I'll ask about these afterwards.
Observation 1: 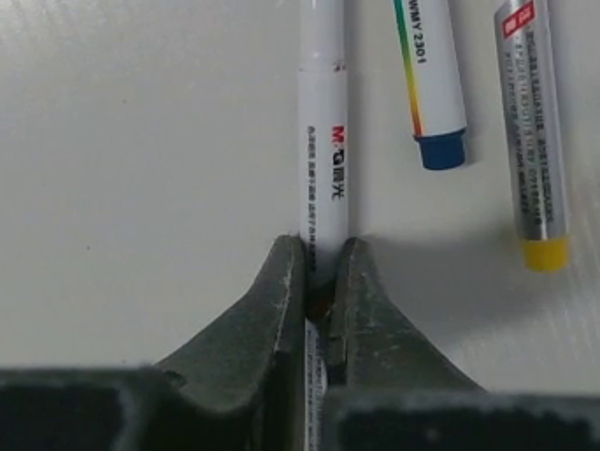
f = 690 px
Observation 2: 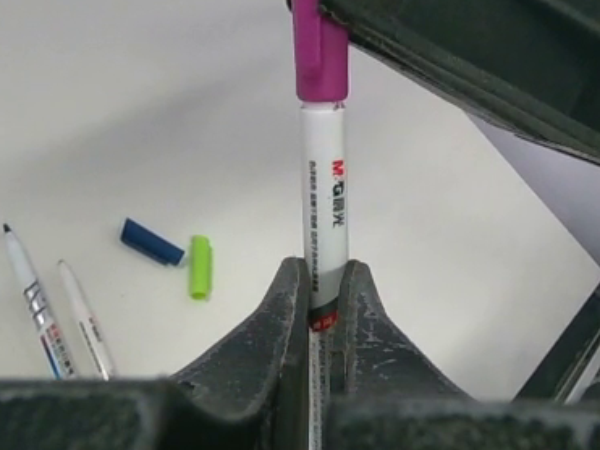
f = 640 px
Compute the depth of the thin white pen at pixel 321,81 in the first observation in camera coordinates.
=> Approximately 0.132m.
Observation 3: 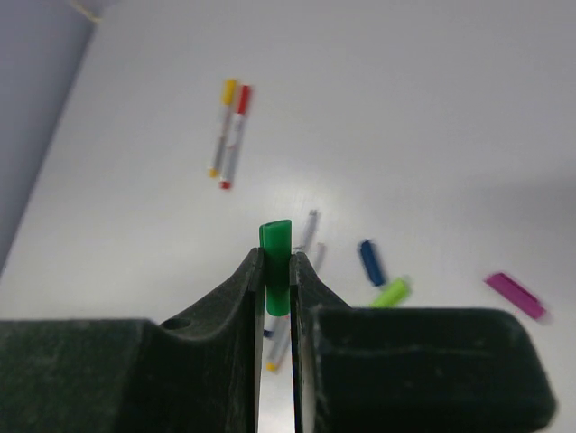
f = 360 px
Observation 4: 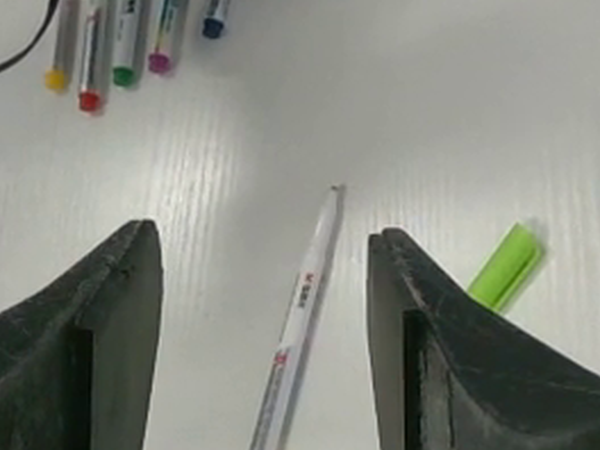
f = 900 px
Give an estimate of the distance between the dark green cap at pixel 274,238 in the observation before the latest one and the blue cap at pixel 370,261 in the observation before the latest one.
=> About 0.194m.
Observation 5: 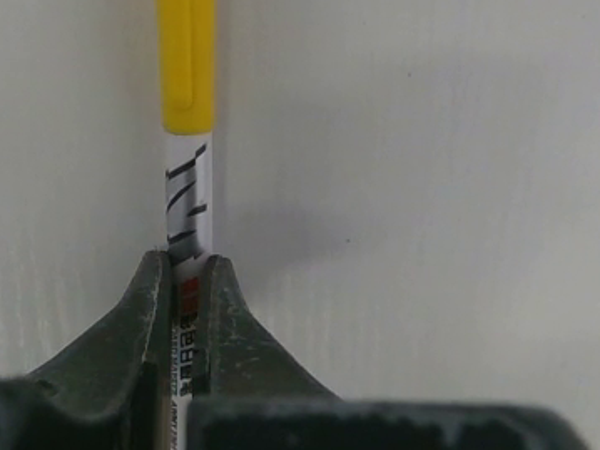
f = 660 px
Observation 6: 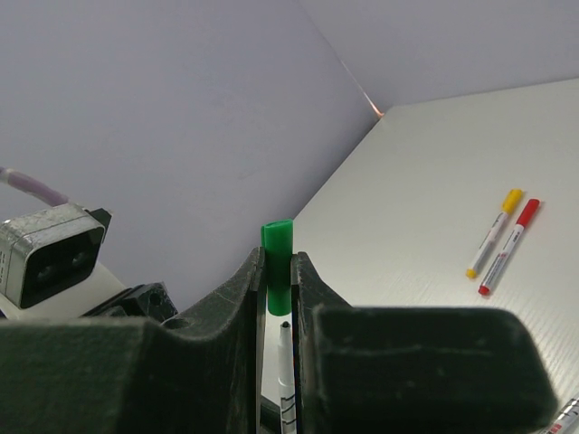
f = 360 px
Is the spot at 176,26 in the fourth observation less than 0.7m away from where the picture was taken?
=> yes
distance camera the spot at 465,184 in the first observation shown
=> 0.142m from the camera.
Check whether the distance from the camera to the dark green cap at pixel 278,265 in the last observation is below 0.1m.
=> no
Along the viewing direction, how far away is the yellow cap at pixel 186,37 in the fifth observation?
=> Somewhere near 0.119m.
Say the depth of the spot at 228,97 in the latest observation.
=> Depth: 0.763m.
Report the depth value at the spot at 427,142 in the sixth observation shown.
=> 0.687m.
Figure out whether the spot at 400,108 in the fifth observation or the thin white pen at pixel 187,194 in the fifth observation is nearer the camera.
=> It looks like the thin white pen at pixel 187,194 in the fifth observation is nearer.
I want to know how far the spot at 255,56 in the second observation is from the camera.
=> Roughly 0.569m.
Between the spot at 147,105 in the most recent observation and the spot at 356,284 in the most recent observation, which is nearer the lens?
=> It looks like the spot at 356,284 in the most recent observation is nearer.
